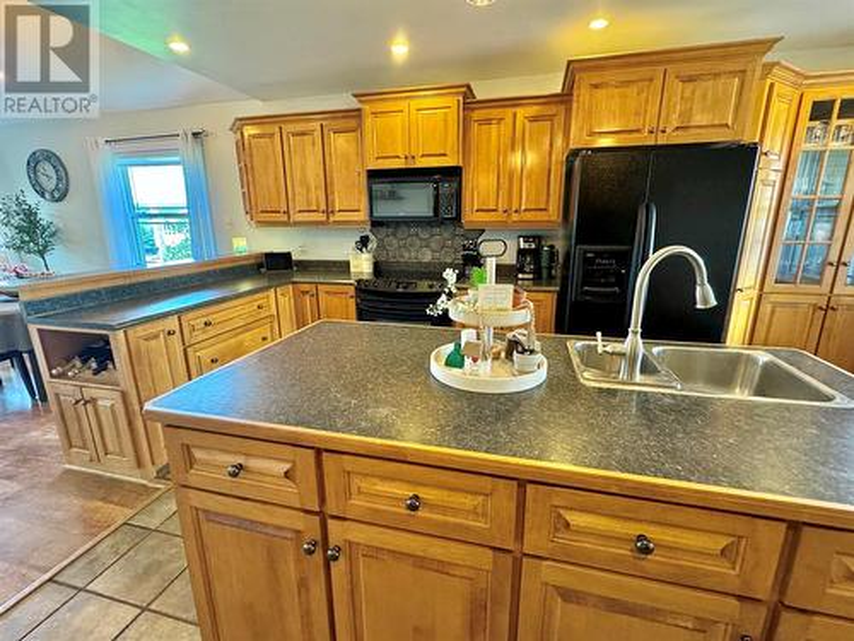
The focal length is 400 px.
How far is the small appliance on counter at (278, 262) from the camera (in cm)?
408.6
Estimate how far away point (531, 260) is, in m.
3.400
